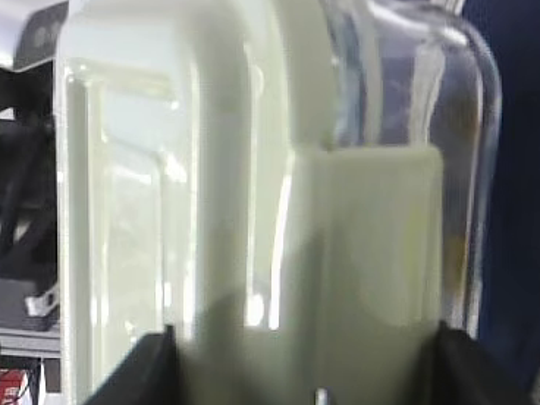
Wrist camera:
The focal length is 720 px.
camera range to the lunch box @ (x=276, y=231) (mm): 94
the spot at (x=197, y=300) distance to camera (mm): 102
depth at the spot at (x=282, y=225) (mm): 93
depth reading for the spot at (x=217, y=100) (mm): 97
